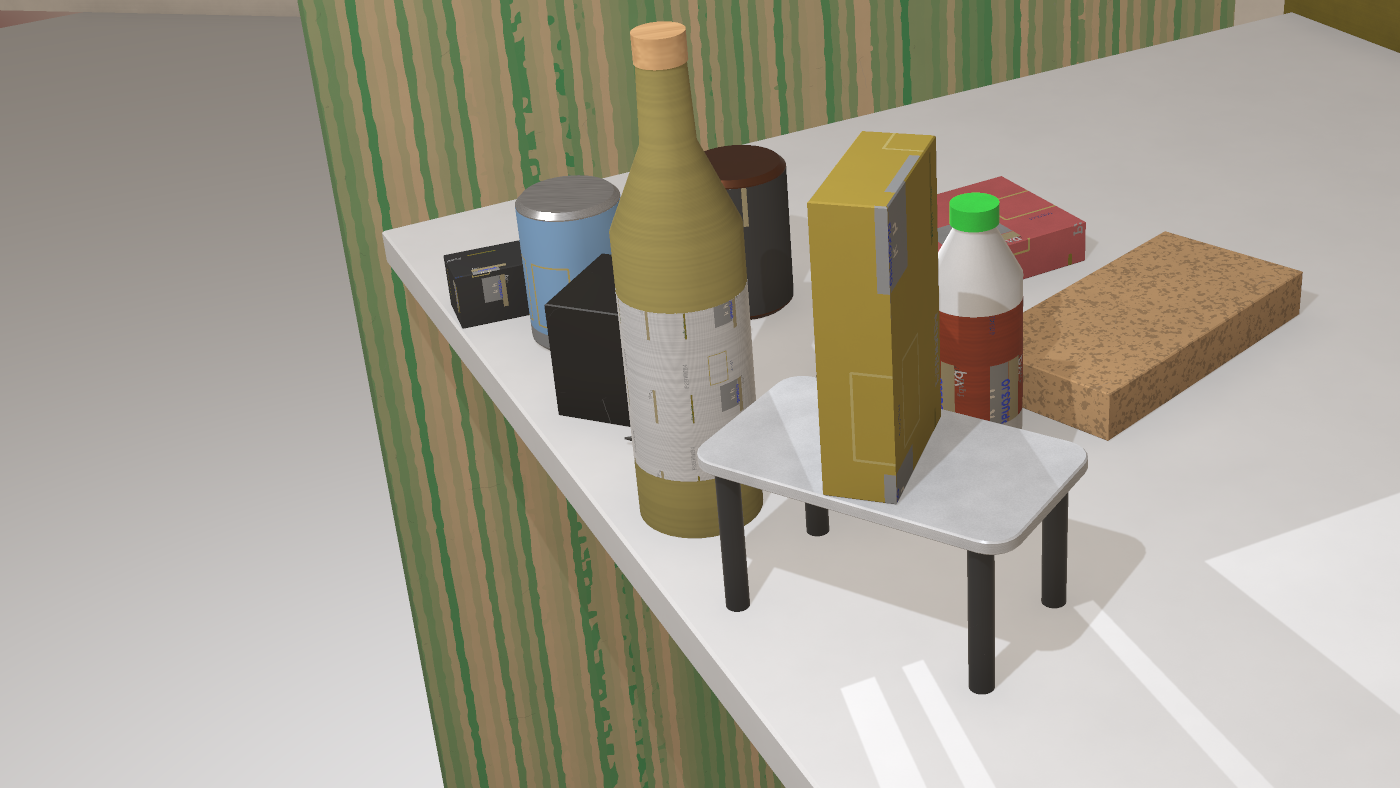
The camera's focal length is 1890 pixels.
[INFO] d(the bottle at [980, 315], the box at [1148, 330]): 6.1 inches
[INFO] farther object (the bottle at [980, 315] | pixel [332, 59]): pixel [332, 59]
[INFO] depth to pixel [746, 434]: 40.6 inches
[INFO] the box at [1148, 330] depth from viewpoint: 48.6 inches
[INFO] depth reading for pixel [1128, 615]: 40.3 inches
[INFO] pixel [500, 257] camera distance: 55.0 inches
[INFO] pixel [620, 184]–pixel [500, 257] distance: 9.5 inches
[INFO] pixel [620, 184] depth estimate: 63.5 inches
